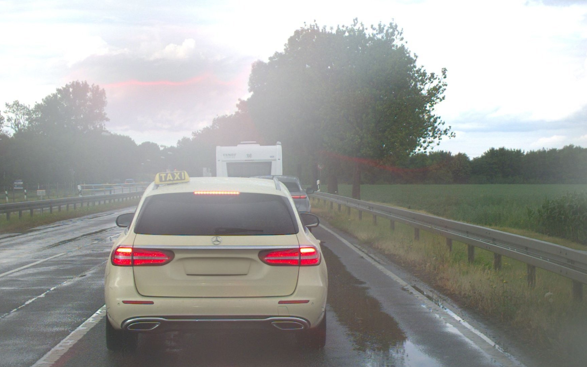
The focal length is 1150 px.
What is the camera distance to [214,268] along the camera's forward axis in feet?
28.9

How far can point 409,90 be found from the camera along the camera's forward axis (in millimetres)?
71607

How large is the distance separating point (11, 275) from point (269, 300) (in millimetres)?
9960

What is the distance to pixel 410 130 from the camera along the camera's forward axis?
72.0 m

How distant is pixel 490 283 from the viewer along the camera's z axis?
14168 mm

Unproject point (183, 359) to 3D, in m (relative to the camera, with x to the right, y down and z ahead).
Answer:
(-0.83, 1.31, 8.67)

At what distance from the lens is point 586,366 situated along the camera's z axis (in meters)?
8.82

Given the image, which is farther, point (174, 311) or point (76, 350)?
point (76, 350)

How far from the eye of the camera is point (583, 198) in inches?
1570

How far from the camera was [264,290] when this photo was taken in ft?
28.6

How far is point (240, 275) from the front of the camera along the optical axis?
28.6 ft

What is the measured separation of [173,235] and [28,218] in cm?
3445

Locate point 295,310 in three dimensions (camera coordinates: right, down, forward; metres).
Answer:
(0.01, 0.96, 8.75)

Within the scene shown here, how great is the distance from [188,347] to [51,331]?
300 centimetres

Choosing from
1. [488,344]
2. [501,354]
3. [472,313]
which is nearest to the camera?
[501,354]

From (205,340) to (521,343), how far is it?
10.6 feet

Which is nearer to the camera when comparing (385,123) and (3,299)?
(3,299)

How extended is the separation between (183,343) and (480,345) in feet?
9.83

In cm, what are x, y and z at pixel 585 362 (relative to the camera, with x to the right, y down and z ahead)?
(227, 138, 897)

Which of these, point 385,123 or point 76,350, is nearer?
point 76,350

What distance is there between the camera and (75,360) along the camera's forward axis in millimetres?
9301

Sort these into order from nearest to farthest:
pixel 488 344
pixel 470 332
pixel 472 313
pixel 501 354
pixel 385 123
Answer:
pixel 501 354 < pixel 488 344 < pixel 470 332 < pixel 472 313 < pixel 385 123

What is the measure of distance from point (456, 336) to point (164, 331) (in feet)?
10.7
